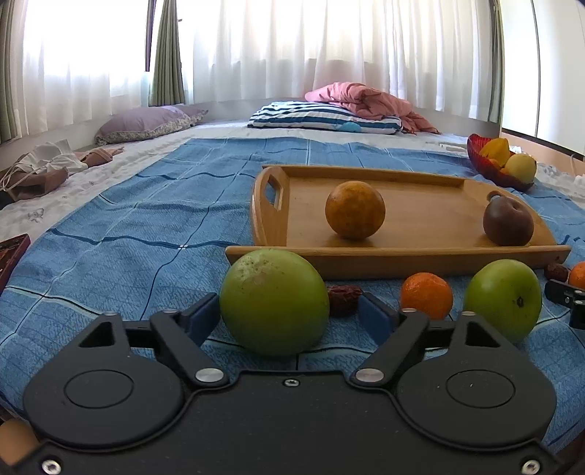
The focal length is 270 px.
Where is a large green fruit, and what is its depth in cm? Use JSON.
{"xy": [274, 301], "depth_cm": 12.3}
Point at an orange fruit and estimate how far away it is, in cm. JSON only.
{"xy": [355, 210], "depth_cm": 21.8}
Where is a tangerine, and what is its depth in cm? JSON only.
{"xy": [426, 295], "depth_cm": 14.7}
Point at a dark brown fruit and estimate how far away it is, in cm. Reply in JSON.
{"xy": [507, 223], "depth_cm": 21.7}
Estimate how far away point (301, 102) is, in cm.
128.5
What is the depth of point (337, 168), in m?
0.409
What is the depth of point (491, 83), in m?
1.375
